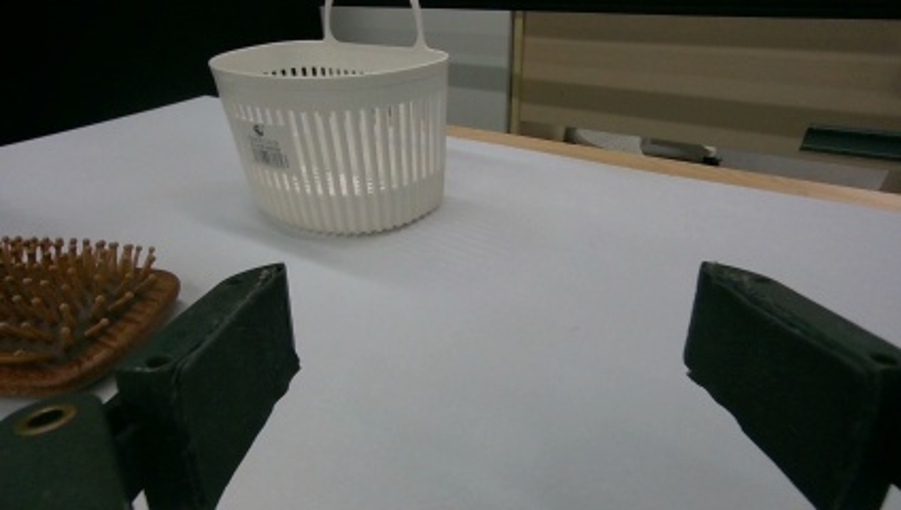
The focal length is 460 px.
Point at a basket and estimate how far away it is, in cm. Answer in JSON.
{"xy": [336, 105], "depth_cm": 25.0}
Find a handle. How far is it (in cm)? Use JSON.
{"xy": [421, 45], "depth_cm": 31.0}
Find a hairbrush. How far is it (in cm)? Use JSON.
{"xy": [88, 296], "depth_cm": 21.0}
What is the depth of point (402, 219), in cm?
30.3
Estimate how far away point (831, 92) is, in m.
1.095
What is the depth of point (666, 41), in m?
1.205
